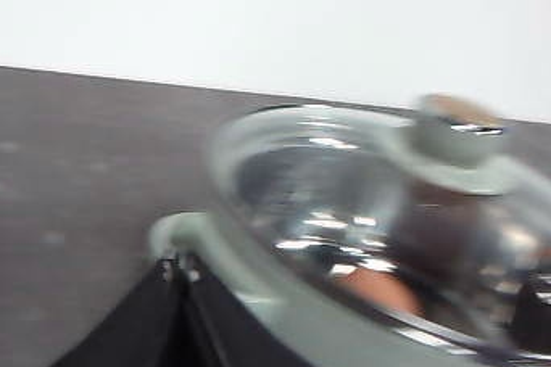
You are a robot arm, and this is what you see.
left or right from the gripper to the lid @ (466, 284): Right
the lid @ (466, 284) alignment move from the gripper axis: Right: 171 mm, then down: 170 mm
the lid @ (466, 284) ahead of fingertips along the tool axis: 264 mm
